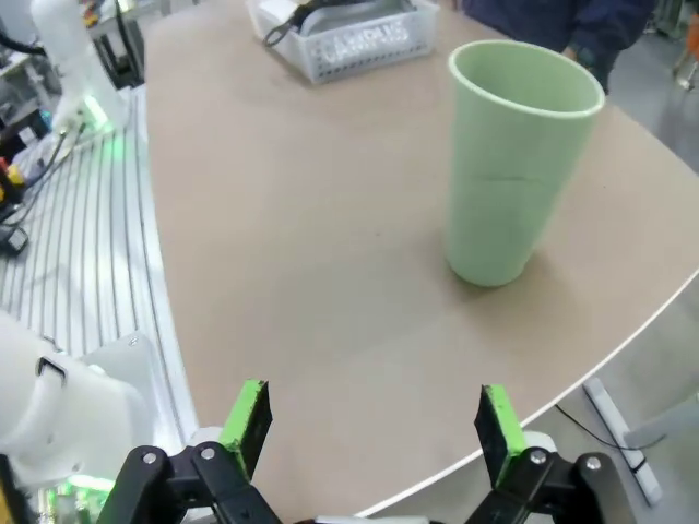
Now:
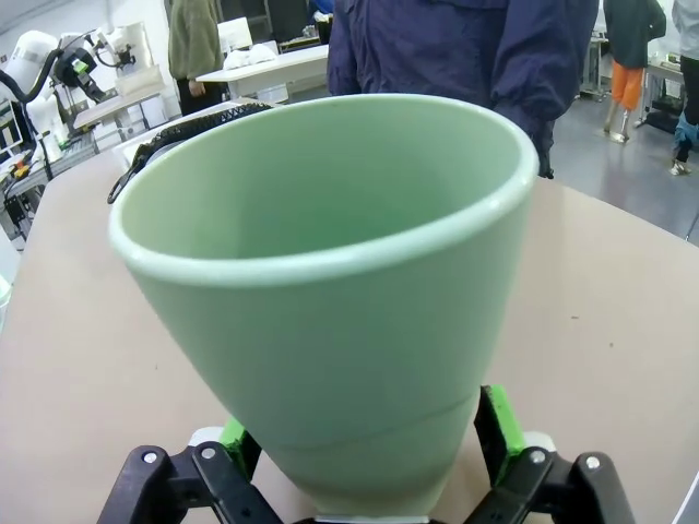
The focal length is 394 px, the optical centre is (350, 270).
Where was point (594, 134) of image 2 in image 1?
[662, 72]
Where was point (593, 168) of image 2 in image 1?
[653, 103]
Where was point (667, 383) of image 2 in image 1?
[655, 242]
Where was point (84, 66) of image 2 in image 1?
out of view
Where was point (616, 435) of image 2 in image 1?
[617, 254]
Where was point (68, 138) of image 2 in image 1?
out of view
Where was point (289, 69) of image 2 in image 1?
out of view
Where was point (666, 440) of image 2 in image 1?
[647, 271]
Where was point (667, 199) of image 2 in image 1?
out of view
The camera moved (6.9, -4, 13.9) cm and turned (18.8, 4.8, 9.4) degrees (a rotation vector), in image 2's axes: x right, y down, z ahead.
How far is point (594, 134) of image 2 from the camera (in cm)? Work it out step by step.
Same point in image 1: (662, 72)
Lens distortion: too large to triangulate
Depth ≈ 259.1 cm
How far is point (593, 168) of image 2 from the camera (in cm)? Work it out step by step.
Same point in image 1: (653, 103)
Lens distortion: too large to triangulate
Depth ≈ 210.9 cm
